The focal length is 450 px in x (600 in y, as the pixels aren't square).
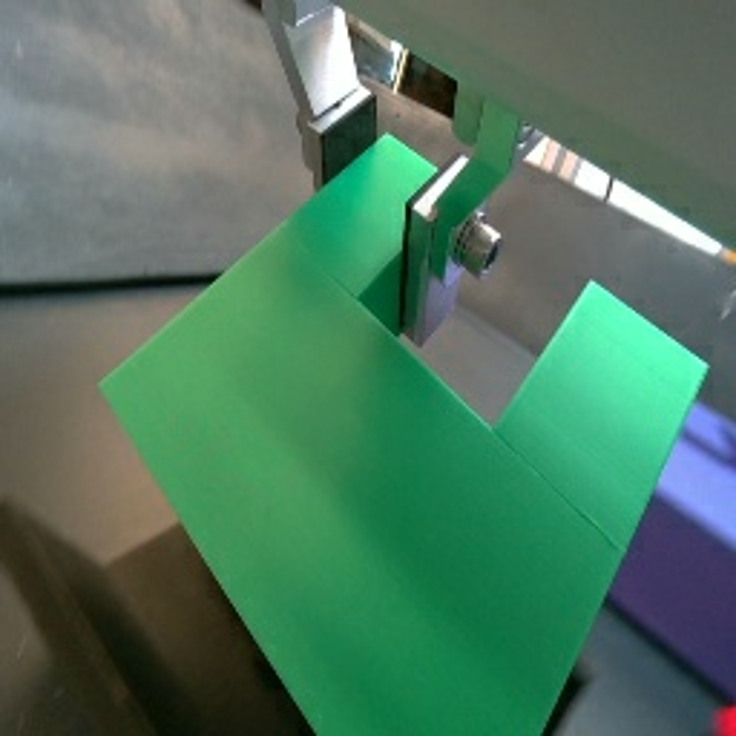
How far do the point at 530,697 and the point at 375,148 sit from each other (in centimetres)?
11.5

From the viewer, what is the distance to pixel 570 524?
89 mm

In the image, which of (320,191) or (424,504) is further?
(320,191)

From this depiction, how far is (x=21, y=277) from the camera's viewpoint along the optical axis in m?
0.223

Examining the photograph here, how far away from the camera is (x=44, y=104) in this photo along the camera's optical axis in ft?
0.824

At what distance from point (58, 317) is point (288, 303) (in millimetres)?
178

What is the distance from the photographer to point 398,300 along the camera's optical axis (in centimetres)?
12.8

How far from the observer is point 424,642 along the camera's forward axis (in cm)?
8.0

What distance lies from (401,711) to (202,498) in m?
0.048

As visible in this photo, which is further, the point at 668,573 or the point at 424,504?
the point at 668,573

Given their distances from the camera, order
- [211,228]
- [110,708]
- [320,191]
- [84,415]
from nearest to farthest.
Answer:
[110,708]
[320,191]
[84,415]
[211,228]

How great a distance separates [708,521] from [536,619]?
0.170 metres

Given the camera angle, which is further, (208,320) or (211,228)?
(211,228)

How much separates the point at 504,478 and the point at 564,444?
1.5cm

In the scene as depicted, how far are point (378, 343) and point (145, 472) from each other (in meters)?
0.117

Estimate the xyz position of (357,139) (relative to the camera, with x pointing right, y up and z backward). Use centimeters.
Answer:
(-0.1, 5.2, -13.5)

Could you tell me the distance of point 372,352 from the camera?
10.5cm

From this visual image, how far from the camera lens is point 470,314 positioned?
1.786ft

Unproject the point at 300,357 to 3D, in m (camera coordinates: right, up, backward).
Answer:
(-0.014, 0.002, -0.104)

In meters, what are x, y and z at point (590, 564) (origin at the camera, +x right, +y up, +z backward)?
(0.044, -0.029, -0.086)

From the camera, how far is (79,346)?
216mm

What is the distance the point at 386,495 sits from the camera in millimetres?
91

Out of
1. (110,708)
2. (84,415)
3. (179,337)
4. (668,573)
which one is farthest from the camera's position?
(668,573)
